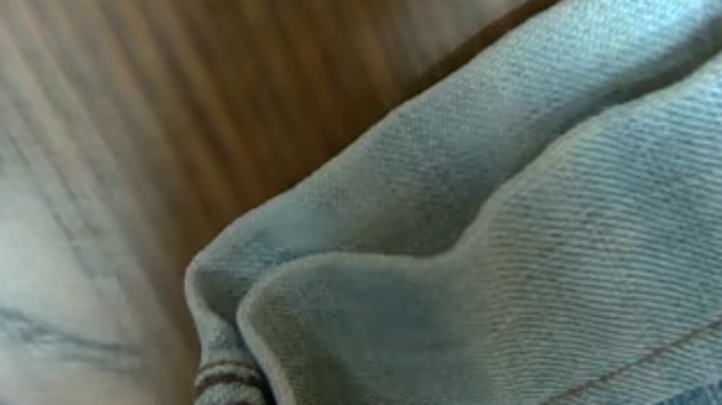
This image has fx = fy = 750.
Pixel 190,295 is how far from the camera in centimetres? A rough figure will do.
9

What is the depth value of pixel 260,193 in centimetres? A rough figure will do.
8

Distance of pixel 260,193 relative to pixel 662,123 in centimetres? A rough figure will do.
4

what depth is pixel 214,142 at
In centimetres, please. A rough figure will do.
8

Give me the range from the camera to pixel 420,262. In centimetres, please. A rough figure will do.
9

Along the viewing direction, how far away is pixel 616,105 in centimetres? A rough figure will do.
8

